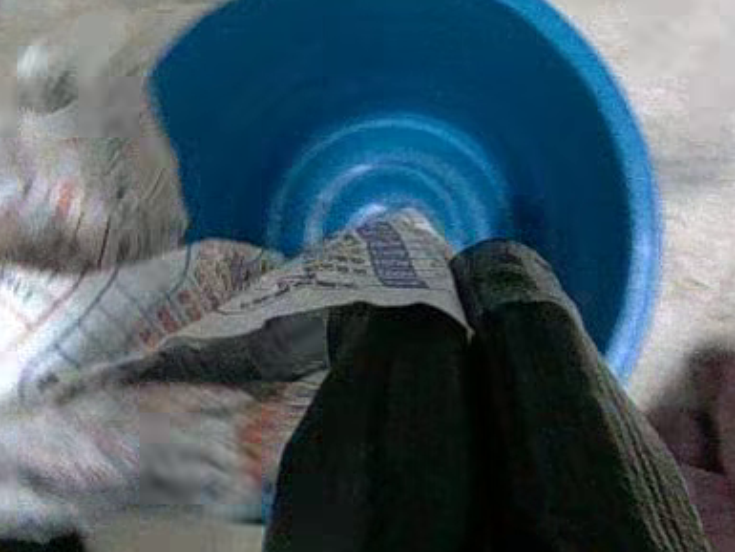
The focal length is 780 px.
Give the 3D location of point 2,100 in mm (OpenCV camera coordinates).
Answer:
(-281, -135, 594)

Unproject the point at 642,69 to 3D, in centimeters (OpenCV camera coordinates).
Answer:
(20.7, -15.5, 56.9)

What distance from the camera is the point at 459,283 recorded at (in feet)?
0.280

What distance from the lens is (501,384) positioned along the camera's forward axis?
2.67 inches

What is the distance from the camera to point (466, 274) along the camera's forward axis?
0.085 meters

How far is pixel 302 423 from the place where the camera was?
2.71 inches

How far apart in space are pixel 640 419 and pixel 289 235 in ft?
1.677

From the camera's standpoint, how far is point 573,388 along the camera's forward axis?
65 mm

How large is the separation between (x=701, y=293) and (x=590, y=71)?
0.306m

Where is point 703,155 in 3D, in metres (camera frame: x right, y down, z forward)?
(0.250, -0.089, 0.566)

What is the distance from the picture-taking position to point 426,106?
52.6 centimetres

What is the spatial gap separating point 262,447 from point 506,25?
0.943ft

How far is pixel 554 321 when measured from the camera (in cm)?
7.2

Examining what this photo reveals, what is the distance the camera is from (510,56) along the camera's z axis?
36.2cm

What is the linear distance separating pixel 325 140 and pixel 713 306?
0.310 meters

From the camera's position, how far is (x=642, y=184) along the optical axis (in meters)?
0.322
